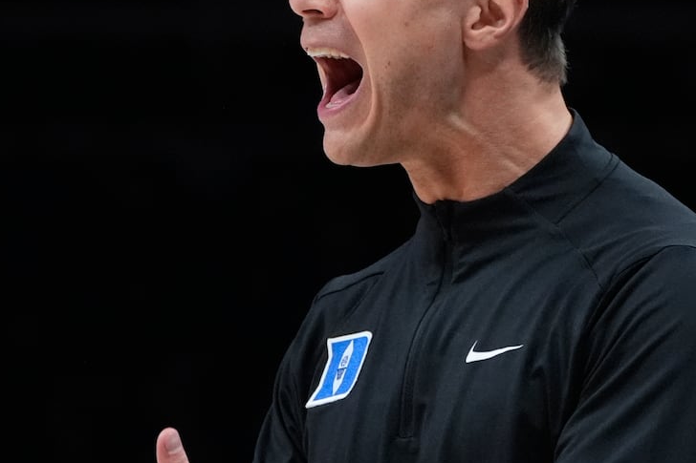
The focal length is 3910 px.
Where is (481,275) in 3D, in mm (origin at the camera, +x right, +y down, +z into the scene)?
(179, 59, 5259)

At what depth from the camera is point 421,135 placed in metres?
5.40

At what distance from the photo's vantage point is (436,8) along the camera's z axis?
17.4 feet

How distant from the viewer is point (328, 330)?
19.1 feet

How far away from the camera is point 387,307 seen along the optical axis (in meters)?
5.55

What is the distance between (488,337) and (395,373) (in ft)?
0.84

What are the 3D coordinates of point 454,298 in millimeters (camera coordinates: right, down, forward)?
(144, 90, 5262)

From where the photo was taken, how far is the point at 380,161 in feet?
18.1

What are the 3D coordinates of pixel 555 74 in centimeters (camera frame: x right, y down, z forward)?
(29, -22, 554)

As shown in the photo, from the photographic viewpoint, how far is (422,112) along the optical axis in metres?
5.36

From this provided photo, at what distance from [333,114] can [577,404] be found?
913 millimetres

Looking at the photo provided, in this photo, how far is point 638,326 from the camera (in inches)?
184

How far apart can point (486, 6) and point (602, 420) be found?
986mm

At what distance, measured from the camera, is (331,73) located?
565 cm

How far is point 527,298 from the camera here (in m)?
5.00
